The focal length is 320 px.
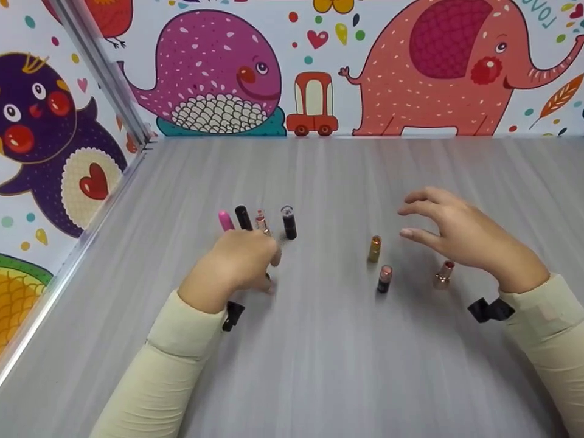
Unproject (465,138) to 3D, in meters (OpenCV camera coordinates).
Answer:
(0.441, -0.204, 0.763)

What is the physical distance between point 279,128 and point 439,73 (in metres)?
0.415

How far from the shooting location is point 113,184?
0.841 m

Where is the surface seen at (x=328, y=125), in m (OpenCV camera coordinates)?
(0.097, -0.246, 0.830)

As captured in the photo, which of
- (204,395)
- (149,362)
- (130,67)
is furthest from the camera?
(130,67)

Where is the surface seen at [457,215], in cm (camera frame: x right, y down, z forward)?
(21.5, -0.4, 39.2)

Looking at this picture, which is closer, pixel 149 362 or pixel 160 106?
pixel 149 362

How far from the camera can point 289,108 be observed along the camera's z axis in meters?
0.801

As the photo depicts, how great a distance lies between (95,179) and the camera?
786 mm

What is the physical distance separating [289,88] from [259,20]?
0.154 metres

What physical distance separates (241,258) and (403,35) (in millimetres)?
576

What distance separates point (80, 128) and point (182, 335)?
1.976ft

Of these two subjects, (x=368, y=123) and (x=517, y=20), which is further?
(x=368, y=123)

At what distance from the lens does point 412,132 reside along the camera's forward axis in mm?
808

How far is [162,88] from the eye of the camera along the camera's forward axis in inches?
32.02

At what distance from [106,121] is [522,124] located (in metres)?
1.034

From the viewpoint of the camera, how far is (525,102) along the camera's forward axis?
0.706m

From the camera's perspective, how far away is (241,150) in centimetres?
80.9

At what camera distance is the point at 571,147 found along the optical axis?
69.6cm

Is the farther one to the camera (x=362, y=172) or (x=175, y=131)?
(x=175, y=131)

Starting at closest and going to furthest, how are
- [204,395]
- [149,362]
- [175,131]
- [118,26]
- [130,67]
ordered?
[149,362] → [204,395] → [118,26] → [130,67] → [175,131]

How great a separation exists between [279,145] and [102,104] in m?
0.425

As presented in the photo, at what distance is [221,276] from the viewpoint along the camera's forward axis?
1.240 ft
